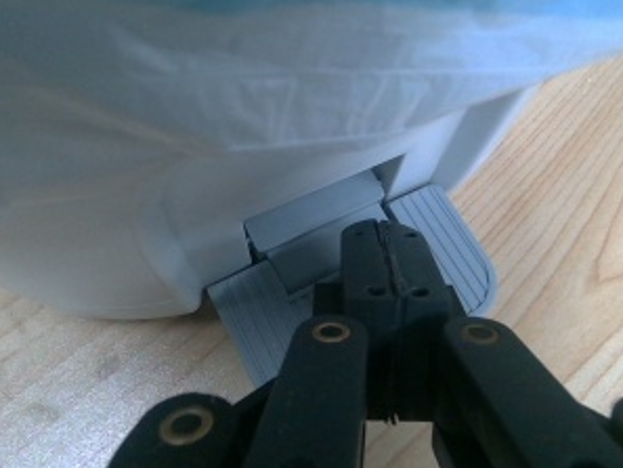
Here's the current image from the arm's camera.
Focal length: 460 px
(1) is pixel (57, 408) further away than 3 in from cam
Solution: yes
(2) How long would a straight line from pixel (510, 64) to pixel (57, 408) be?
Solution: 11.7 cm or so.
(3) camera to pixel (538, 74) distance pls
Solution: Pixel (538, 74) sits about 4.6 cm away.
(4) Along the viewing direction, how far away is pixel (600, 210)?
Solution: Approximately 13.5 cm.
